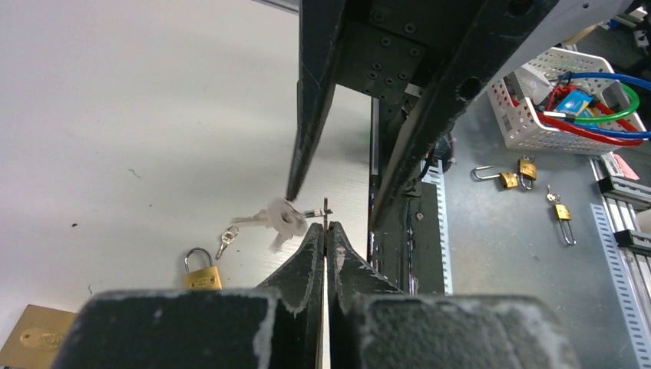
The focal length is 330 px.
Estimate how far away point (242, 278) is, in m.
0.390
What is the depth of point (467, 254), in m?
0.502
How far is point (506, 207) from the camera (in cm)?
56.9
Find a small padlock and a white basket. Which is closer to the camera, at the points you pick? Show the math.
Small padlock: at (202, 280), depth: about 36.6 cm
White basket: at (527, 134), depth: about 58.8 cm
Comparison: 36.6 < 58.8
Closer to the camera: small padlock
